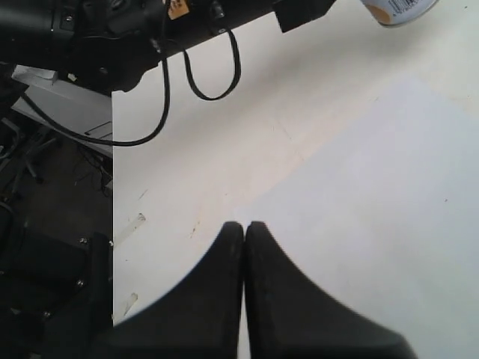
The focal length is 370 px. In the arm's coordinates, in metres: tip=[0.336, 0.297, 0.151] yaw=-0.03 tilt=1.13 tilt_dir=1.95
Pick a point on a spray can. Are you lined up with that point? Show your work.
Spray can: pixel (391, 13)
Going straight down, the gripper lands at: (415, 346)
Gap right in the image ≈ 0.060 m, ignoring height (the point only appears left of the landing spot because of the viewpoint)
Gap up in the image ≈ 0.234 m
Image right, in the arm's axes = (cos(yaw), sin(yaw)) = (cos(-0.03), sin(-0.03)) = (1.000, -0.030)
Image up, in the arm's axes = (-sin(yaw), cos(yaw)) = (0.030, 1.000)
Move = gap right × image right + gap up × image up = 0.060 × (1.000, -0.030) + 0.234 × (0.030, 1.000) = (0.067, 0.232) m
Target = tip + move = (0.336, 0.297) + (0.067, 0.232) = (0.403, 0.529) m
Length of the move = √(0.067² + 0.232²) = 0.241 m
Lined up (within 0.02 m)? 0.241 ≥ 0.02, so no
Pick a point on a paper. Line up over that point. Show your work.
Paper: pixel (376, 217)
Going straight down, the gripper lands at: (415, 346)
Gap right in the image ≈ -0.005 m
Gap up in the image ≈ 0.091 m
Image right, in the arm's axes = (cos(yaw), sin(yaw)) = (cos(-0.03), sin(-0.03)) = (1.000, -0.030)
Image up, in the arm's axes = (-sin(yaw), cos(yaw)) = (0.030, 1.000)
Move = gap right × image right + gap up × image up = -0.005 × (1.000, -0.030) + 0.091 × (0.030, 1.000) = (-0.002, 0.091) m
Target = tip + move = (0.336, 0.297) + (-0.002, 0.091) = (0.334, 0.388) m
Length of the move = √((-0.002)² + 0.091²) = 0.091 m
Already lined up (within 0.02 m)? 0.091 ≥ 0.02, so no
